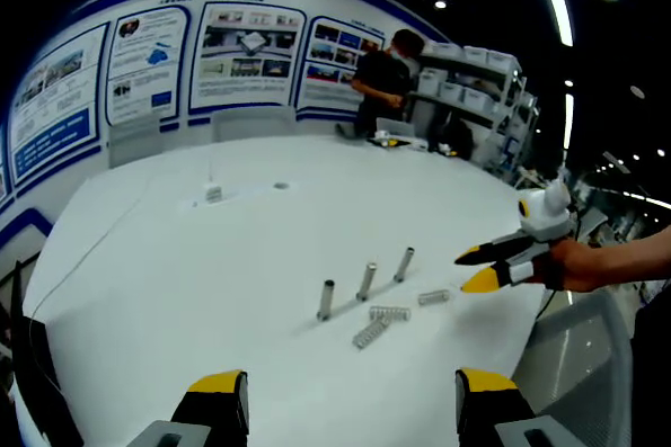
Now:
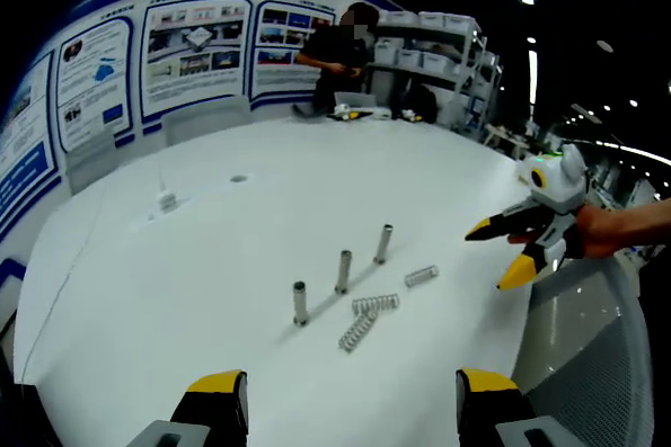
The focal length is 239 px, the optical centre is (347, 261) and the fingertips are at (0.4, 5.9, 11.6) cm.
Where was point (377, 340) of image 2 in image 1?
[386, 344]
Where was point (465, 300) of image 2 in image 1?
[470, 323]
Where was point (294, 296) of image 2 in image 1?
[323, 292]
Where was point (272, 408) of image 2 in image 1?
[281, 392]
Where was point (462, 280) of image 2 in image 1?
[470, 307]
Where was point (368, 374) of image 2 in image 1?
[374, 370]
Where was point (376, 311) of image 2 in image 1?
[389, 319]
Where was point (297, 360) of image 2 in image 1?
[313, 349]
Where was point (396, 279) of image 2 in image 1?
[411, 296]
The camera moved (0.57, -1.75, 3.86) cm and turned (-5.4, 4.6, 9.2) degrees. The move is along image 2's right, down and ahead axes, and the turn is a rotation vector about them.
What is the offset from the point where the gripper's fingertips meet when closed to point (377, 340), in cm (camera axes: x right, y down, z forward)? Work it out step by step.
In image 1: (386, 344)
Lens distortion: small
Without the rotation = (386, 344) rotated by (5.4, -4.6, -9.2) degrees = (376, 313)
Parallax in y = 313 − 340 = -27 px
Pixels from centre = 313 − 261 = 52 px
Depth = (focal length × move down − pixels from centre × move ahead) ÷ parallax = (239 × (-1.75) − 52 × 3.86) ÷ (-27) = (-418.25 − 200.72) ÷ (-27) = -618.97 ÷ (-27) = 22.9 cm
Right of the camera ≈ 2.9 cm
Down from the camera ≈ 7.9 cm
From the fingertips = (right, down, depth) − fingertips = (2.9, 7.9, 22.9) − (0.4, 5.9, 11.6) = (2.5, 2.0, 11.3) cm
Between the fingers? no
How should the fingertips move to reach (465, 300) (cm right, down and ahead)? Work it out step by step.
In image 1: (470, 323)
Lens distortion: too large to triangulate
Depth ≈ 28.9 cm
Right of the camera ≈ 15.6 cm
Down from the camera ≈ 5.1 cm
From the fingertips = (right, down, depth) − fingertips = (15.6, 5.1, 28.9) − (0.4, 5.9, 11.6) = (15.2, -0.8, 17.3) cm
Between the fingers? no
